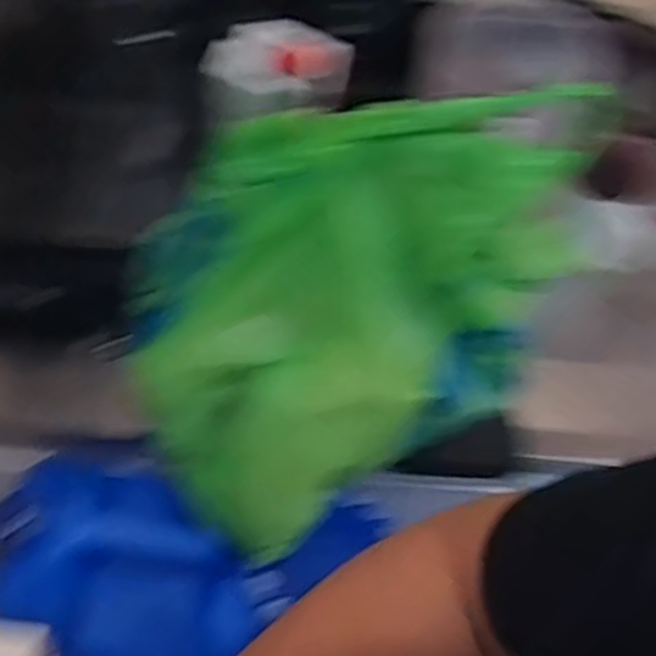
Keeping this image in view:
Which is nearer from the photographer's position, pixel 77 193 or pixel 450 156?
pixel 450 156

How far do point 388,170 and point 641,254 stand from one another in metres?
0.406

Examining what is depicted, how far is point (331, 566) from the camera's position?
23.39 inches

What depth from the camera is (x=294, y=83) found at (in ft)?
2.144

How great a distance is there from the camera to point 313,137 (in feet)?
1.575

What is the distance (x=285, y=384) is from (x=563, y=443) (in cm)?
29.3

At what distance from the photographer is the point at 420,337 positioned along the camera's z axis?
0.526 m

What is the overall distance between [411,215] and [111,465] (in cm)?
36.9

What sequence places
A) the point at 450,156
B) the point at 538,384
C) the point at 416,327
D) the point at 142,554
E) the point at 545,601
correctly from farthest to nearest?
1. the point at 538,384
2. the point at 142,554
3. the point at 416,327
4. the point at 450,156
5. the point at 545,601

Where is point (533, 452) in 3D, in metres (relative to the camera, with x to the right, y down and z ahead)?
(0.175, 0.108, 0.712)

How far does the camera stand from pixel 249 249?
51.8 cm

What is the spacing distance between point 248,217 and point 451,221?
12.5 cm

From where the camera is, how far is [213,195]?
0.521 m

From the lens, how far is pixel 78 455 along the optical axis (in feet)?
2.315

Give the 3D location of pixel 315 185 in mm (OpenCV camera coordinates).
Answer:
(-8, -84, 487)

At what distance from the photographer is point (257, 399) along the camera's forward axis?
1.813 feet

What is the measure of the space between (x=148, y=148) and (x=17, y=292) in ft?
0.535

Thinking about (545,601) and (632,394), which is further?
(632,394)

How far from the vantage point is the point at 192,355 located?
55.8 cm

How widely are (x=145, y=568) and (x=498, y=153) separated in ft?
1.232

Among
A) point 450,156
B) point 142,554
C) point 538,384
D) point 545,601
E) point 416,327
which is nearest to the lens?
point 545,601

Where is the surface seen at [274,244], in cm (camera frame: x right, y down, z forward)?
(-3.4, -5.2, 51.0)

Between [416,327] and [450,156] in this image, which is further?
[416,327]
